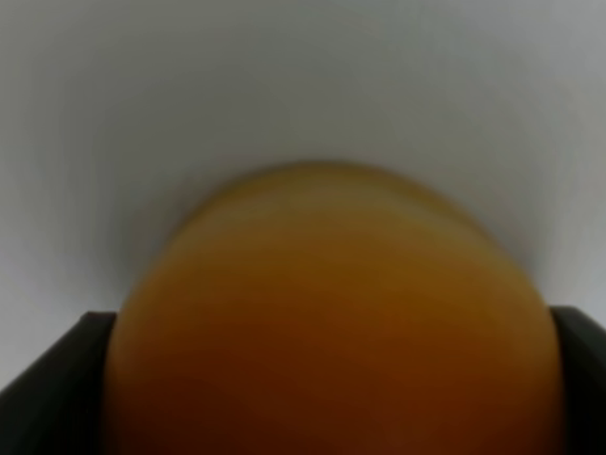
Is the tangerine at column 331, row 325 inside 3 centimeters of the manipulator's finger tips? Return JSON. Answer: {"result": false}
